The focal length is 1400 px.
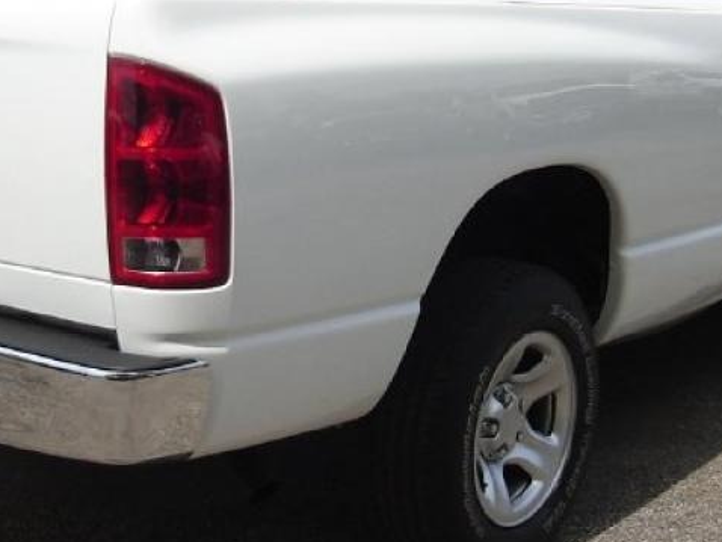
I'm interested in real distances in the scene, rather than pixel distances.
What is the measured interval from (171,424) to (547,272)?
124cm

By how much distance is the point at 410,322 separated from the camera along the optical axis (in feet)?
10.3

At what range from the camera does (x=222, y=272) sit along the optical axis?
8.95 feet

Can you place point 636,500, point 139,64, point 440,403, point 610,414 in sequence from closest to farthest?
point 139,64
point 440,403
point 636,500
point 610,414

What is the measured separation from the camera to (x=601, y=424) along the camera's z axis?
4.80 meters

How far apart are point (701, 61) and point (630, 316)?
2.50 ft

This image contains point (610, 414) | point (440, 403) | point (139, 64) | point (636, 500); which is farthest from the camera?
point (610, 414)

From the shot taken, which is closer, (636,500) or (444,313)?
(444,313)

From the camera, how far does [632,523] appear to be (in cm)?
397

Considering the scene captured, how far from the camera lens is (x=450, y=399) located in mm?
3265

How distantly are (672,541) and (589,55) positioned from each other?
1.33 metres

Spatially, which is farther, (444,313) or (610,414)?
(610,414)

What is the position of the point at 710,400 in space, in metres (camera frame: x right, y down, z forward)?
(1.24, 0.46, 5.06)

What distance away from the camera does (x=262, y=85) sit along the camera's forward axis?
2.74m

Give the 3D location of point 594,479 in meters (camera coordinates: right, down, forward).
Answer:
(0.70, 0.63, 4.29)

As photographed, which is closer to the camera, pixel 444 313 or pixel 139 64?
pixel 139 64

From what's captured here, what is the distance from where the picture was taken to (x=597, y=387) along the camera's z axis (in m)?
3.83

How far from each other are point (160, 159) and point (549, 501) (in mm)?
1565

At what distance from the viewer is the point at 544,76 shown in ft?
11.3

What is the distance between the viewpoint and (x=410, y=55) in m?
3.08

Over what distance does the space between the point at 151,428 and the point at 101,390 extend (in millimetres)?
125

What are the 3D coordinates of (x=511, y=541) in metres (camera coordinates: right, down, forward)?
(0.37, 0.67, 3.53)

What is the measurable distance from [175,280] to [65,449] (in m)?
0.42
